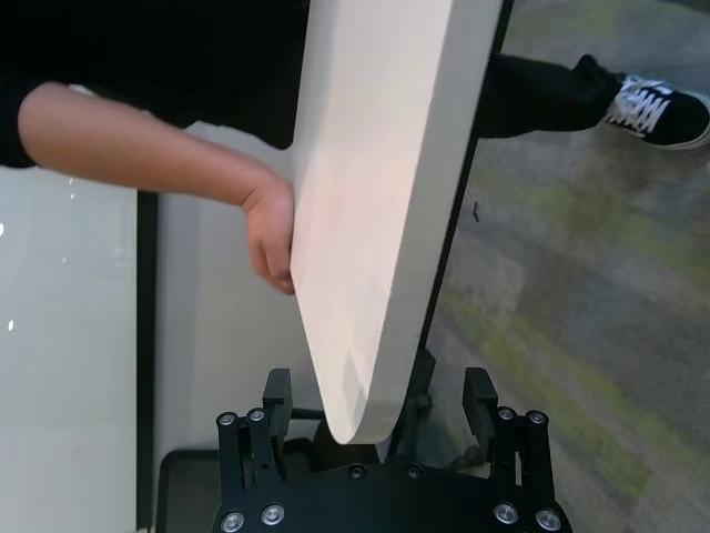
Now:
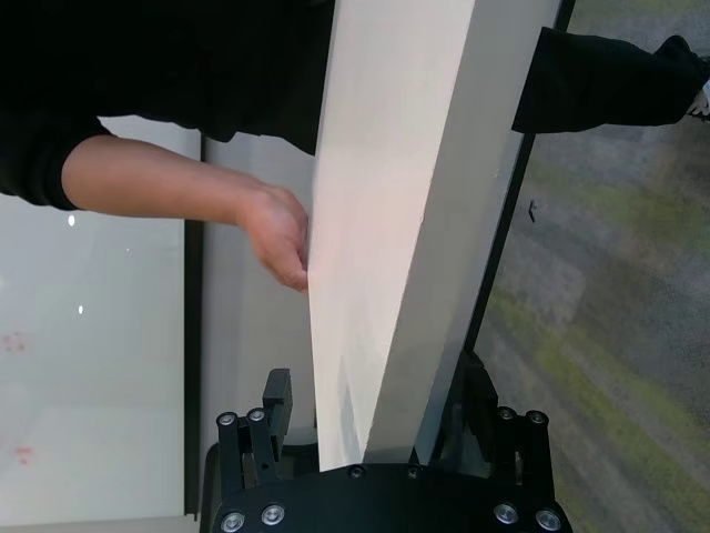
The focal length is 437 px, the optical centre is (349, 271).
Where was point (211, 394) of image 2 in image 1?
[165, 401]
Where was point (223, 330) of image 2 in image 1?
[177, 334]
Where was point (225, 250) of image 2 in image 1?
[179, 252]
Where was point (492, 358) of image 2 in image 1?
[442, 352]
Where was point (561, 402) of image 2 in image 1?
[508, 388]
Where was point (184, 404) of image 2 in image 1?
[136, 413]
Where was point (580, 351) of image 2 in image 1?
[523, 339]
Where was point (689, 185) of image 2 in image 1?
[609, 184]
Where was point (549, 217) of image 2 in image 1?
[491, 216]
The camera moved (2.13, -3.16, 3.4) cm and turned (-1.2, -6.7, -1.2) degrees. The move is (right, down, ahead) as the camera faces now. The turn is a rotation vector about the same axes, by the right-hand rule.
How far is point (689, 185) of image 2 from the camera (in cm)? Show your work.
Match in image 1: (609, 184)
Lens distortion: small
Corrected for the turn = (609, 184) rotated by (1.2, 6.7, 1.2) degrees = (687, 173)
Disparity in y = 173 − 185 = -12 px
Pixels from centre = 173 − 271 = -98 px
Depth = (focal length × move down − pixels from centre × move ahead) ÷ disparity = (437 × (-3.16) − (-98) × 3.4) ÷ (-12) = (-1380.92 − (-333.2)) ÷ (-12) = -1047.72 ÷ (-12) = 87.3 cm
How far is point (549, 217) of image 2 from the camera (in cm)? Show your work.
Match in image 1: (491, 216)
Lens distortion: small
Corrected for the turn = (491, 216) rotated by (1.2, 6.7, 1.2) degrees = (552, 208)
Disparity in y = 208 − 217 = -9 px, too small to triangulate
Estimated depth ≈ 128.5 cm
